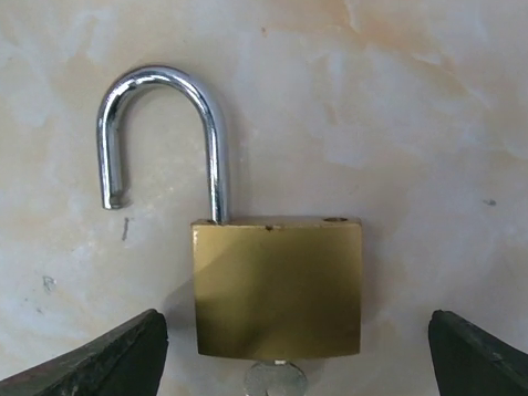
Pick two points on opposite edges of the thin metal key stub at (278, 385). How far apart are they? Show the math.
Physical span ~ 2.0 cm
Opposite edges: (245, 385), (307, 385)
Span in the image = 307 - 245 = 62 px
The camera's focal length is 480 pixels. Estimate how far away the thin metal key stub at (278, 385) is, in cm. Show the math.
Distance from the camera = focal length * physical span / span in the image = 480 * 2.0 / 62 = 15.5 cm
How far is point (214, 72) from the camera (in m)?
0.135
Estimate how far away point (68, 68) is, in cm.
13.5
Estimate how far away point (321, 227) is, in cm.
13.0
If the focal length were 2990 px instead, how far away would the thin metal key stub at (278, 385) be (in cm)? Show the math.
Distance from the camera = focal length * physical span / span in the image = 2990 * 2.0 / 62 = 96.5 cm
